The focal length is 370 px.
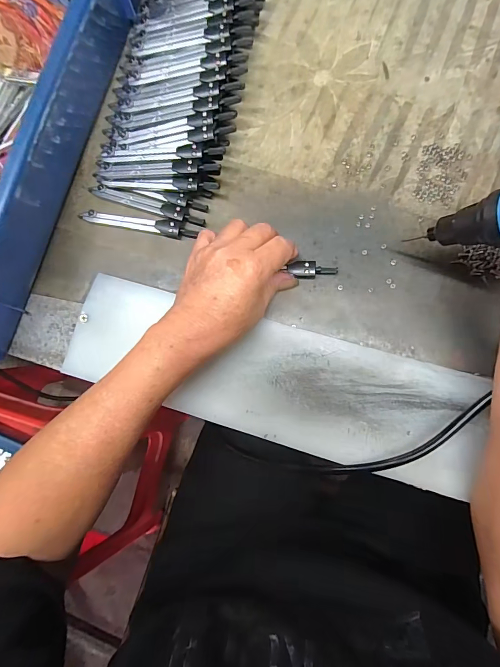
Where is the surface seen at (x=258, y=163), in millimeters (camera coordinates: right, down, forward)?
(8, -154, 334)

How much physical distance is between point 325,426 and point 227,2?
1.215 ft

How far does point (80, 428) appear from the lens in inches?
9.62

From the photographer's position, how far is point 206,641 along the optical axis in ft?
0.70

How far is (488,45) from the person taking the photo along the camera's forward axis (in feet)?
1.05

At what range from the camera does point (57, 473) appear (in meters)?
0.24

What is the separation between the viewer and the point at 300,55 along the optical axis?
13.33 inches

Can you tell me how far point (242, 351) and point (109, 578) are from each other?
2.907 ft

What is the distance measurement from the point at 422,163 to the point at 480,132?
0.180ft

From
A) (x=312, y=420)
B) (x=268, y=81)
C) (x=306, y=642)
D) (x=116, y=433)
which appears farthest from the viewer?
(x=268, y=81)

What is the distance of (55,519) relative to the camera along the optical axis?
0.23 metres

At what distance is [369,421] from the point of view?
28.7 centimetres

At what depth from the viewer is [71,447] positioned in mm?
242

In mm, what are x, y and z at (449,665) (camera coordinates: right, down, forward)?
(106, 175, 195)

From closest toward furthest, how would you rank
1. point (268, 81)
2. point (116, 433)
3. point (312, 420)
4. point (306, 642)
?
point (306, 642) < point (116, 433) < point (312, 420) < point (268, 81)

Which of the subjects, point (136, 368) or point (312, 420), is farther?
point (312, 420)

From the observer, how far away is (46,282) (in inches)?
13.37

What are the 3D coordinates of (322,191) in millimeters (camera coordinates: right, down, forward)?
(64, -125, 324)

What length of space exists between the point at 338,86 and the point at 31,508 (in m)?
0.41

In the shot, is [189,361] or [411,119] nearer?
[189,361]

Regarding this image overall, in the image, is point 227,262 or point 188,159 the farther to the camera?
point 188,159

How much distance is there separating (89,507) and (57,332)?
15.8 centimetres

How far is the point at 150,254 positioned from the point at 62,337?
10.9cm
